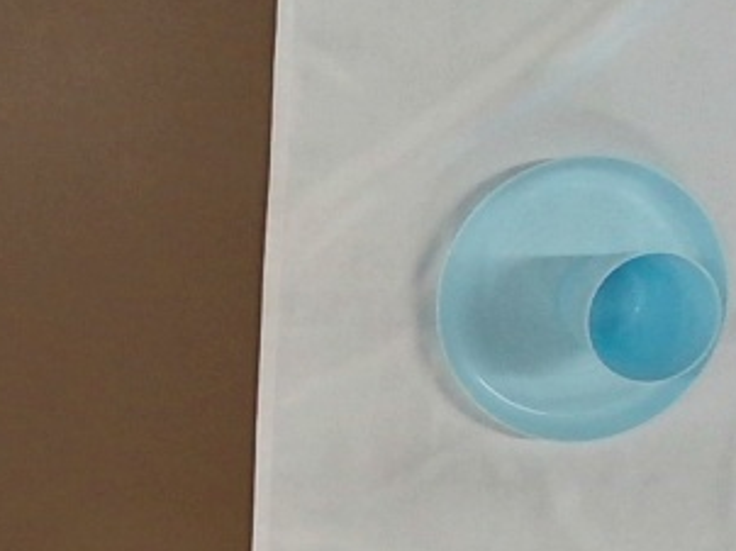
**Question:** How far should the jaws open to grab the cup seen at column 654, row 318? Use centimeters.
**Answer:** 7.2cm

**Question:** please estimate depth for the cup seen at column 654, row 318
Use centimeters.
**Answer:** 56.3cm

